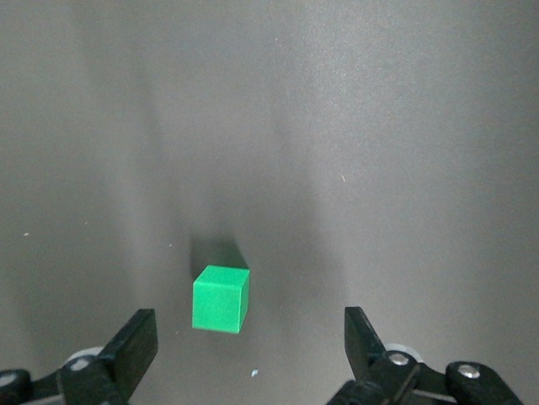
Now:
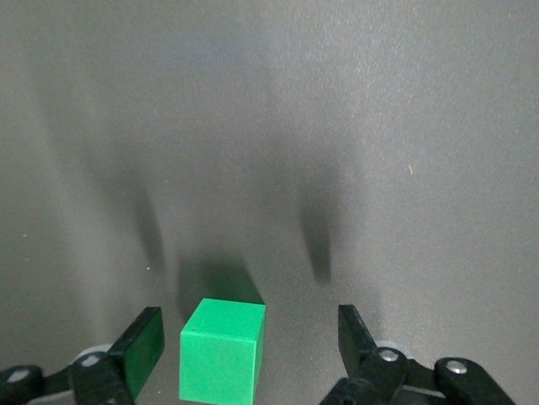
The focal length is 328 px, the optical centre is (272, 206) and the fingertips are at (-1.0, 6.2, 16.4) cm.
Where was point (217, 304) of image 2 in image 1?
[217, 269]
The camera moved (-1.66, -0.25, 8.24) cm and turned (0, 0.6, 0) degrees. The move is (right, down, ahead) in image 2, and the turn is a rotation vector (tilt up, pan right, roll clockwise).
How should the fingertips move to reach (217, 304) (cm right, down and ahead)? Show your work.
Same point in image 1: (217, 269)
Lens distortion: small
Corrected for the turn = (217, 269) rotated by (0, -0.6, 0) degrees = (213, 269)
Disparity in y = 269 − 304 = -35 px
Pixels from centre = 269 − 206 = 63 px
Depth = (focal length × move down − pixels from centre × move ahead) ÷ disparity = (328 × (-0.25) − 63 × 8.24) ÷ (-35) = (-82 − 519.12) ÷ (-35) = -601.12 ÷ (-35) = 17.2 cm
Right of the camera = (x − centre x) × depth ÷ focal length = (217 − 272) × 17.2 ÷ 328 = -2.9 cm
Down from the camera = (y − centre y) × depth ÷ focal length = (304 − 206) × 17.2 ÷ 328 = 5.1 cm
Offset = (right, down, depth) − fingertips = (-2.9, 5.1, 17.2) − (-1.0, 6.2, 16.4) = (-1.9, -1.1, 0.8) cm
Between the fingers? maybe
